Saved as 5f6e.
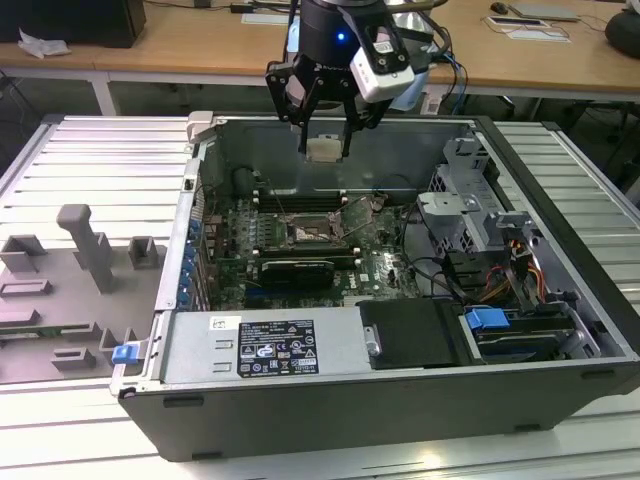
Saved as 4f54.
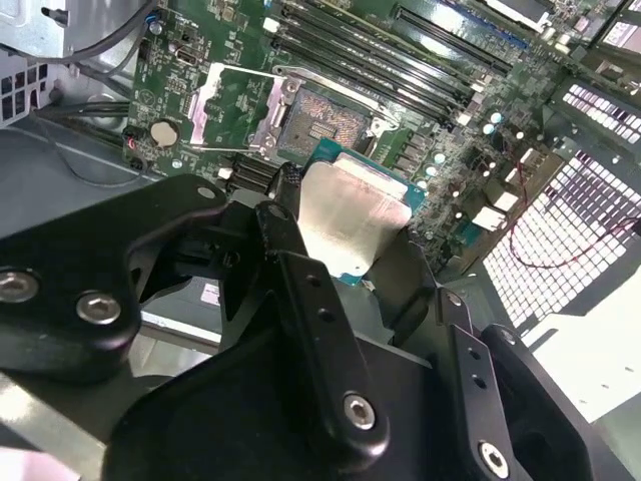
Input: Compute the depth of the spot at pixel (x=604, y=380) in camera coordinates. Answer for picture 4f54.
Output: 48.7 cm
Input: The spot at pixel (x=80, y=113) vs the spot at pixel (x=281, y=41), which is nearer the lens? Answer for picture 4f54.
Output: the spot at pixel (x=281, y=41)
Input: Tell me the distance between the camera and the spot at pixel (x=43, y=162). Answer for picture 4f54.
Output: 29.1 cm
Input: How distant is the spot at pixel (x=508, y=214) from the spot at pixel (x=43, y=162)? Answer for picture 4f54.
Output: 35.8 cm
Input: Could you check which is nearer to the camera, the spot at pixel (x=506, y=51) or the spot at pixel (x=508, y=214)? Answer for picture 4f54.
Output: the spot at pixel (x=506, y=51)
